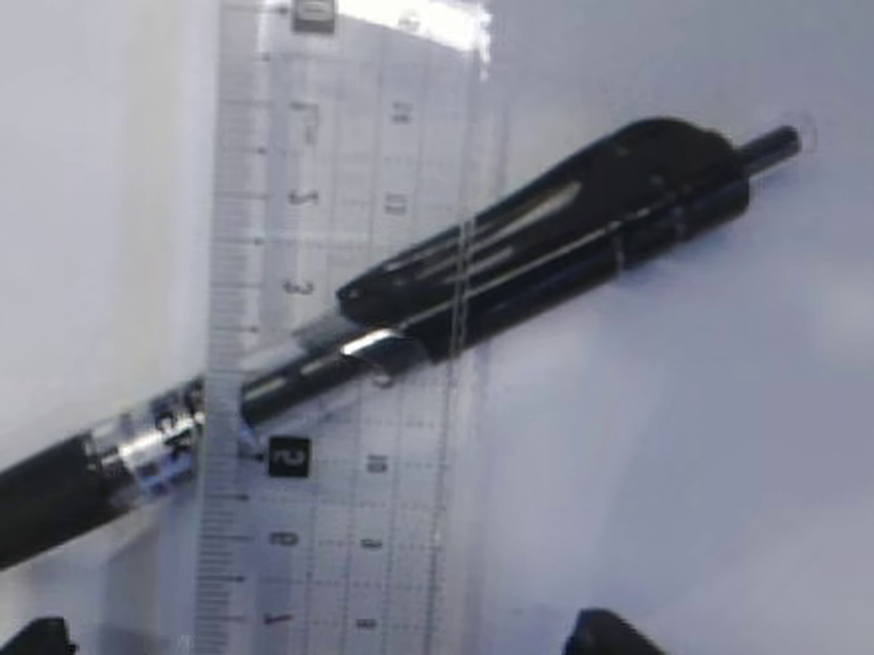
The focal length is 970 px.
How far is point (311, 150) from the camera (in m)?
0.123
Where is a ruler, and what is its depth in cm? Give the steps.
Position in the image: (355, 148)
Edges: (201, 470), (448, 481)
Span in the image = √((448 - 201)² + (481 - 470)²) = 247 px
True span ≈ 3.1 cm
Depth = focal length × true span / span in the image = 970 × 3.1 / 247 = 12.2 cm
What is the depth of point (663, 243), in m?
0.120
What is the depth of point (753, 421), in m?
0.130
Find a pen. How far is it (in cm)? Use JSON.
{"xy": [665, 178], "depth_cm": 11.7}
